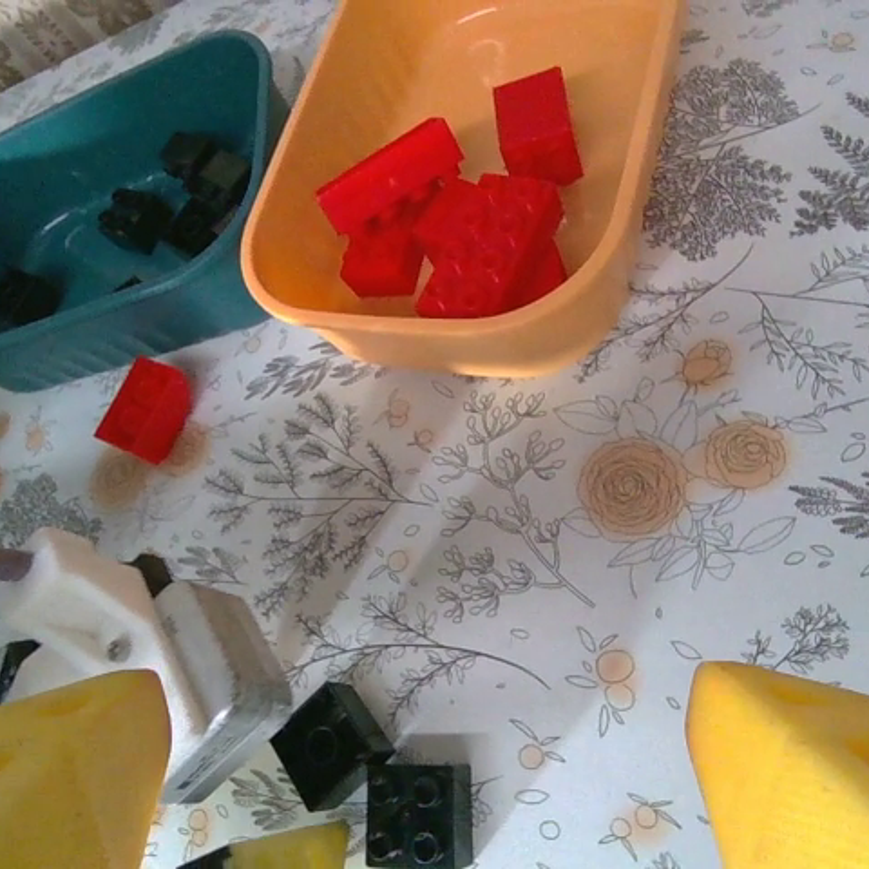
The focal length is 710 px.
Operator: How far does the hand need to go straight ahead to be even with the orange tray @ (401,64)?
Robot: 35.5 cm
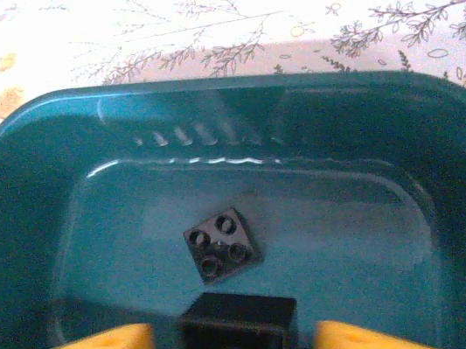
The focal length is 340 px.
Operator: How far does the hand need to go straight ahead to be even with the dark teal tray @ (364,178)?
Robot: 10.3 cm
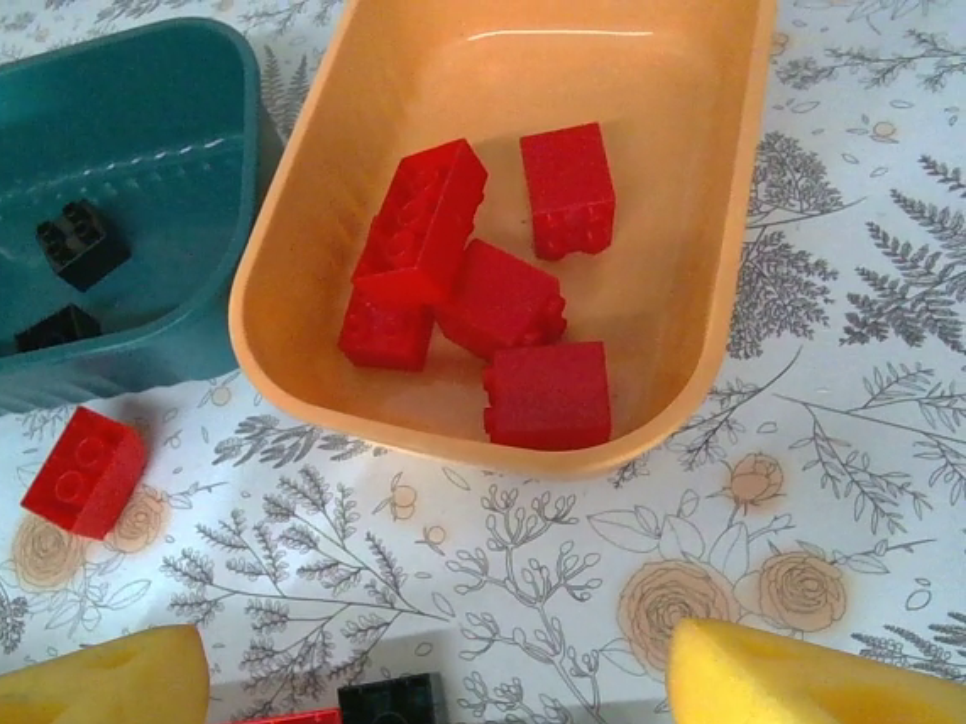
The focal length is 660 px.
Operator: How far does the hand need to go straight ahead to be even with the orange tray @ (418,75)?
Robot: 28.8 cm
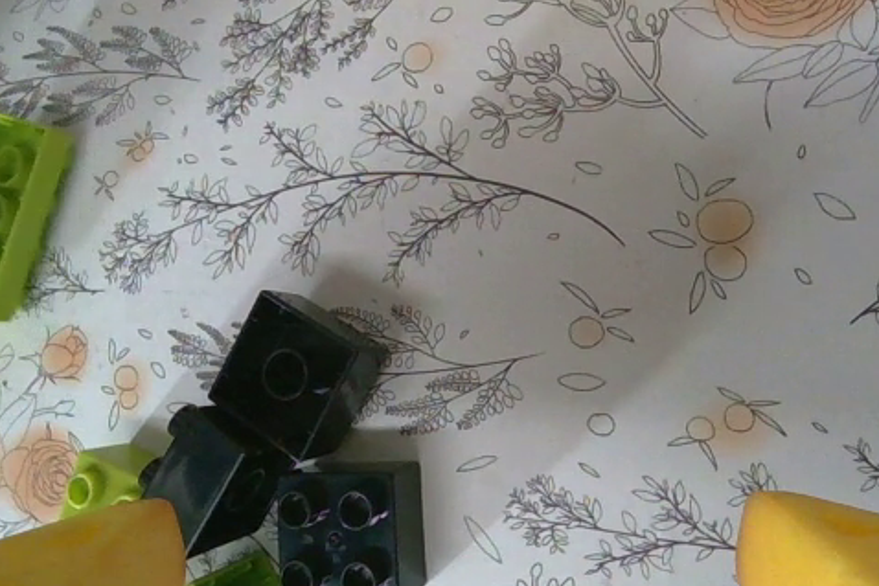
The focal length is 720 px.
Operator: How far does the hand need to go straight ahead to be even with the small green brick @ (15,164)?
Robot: 15.2 cm
